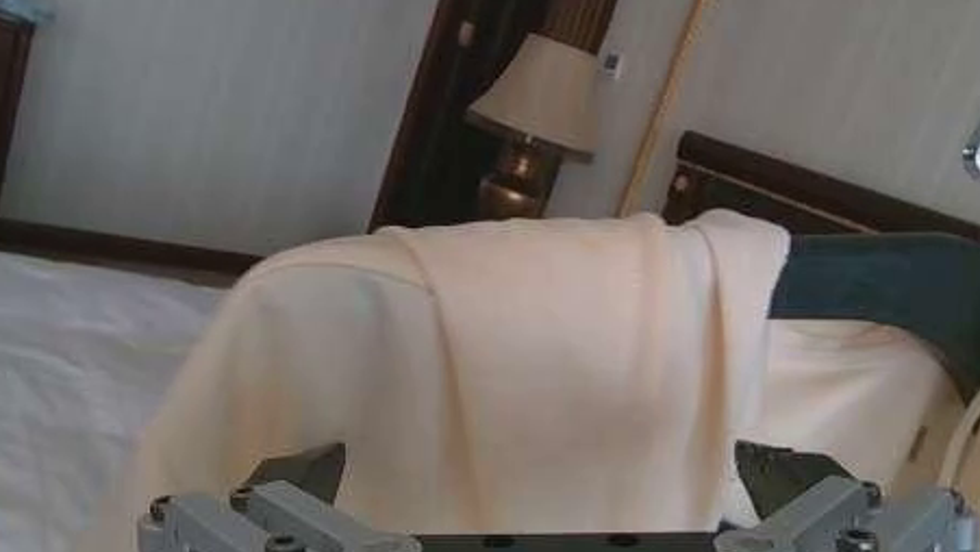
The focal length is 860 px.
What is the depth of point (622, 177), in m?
2.729
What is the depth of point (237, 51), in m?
3.461
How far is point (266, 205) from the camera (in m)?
3.755
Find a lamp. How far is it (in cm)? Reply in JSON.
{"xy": [539, 105], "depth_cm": 260.8}
